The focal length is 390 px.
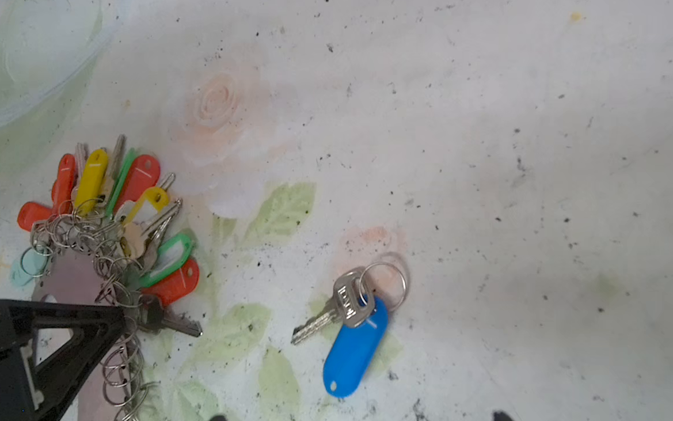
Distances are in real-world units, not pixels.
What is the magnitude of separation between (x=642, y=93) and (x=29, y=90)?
0.465 meters

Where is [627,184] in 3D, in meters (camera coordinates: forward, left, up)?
(0.153, -0.121, 0.010)

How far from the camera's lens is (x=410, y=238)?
19.0 centimetres

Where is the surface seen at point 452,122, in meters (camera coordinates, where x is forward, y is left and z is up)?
(0.190, -0.059, 0.040)

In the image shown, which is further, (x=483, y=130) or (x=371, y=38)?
(x=371, y=38)

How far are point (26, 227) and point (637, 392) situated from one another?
422 millimetres

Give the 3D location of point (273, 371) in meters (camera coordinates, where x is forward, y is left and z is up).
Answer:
(0.212, 0.034, -0.082)

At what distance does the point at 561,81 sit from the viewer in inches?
6.73

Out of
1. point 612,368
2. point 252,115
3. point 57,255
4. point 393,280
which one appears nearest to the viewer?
point 612,368

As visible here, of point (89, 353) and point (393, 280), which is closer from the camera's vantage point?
point (393, 280)

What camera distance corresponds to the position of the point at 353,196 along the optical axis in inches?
8.20

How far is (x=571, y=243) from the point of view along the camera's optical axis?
0.159 meters

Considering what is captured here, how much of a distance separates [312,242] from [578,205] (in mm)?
130

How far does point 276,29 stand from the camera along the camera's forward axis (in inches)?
9.95

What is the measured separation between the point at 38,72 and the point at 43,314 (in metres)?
0.272

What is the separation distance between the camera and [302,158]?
8.93 inches

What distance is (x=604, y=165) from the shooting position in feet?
0.518

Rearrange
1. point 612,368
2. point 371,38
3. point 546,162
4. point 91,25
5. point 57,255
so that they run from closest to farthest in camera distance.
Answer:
point 612,368
point 546,162
point 371,38
point 57,255
point 91,25

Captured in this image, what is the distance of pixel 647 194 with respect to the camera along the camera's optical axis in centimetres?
14.9

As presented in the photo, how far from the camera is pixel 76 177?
0.316 m

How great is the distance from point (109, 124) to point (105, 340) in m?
0.160

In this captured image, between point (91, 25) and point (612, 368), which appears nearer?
point (612, 368)

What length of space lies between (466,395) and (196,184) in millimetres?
199
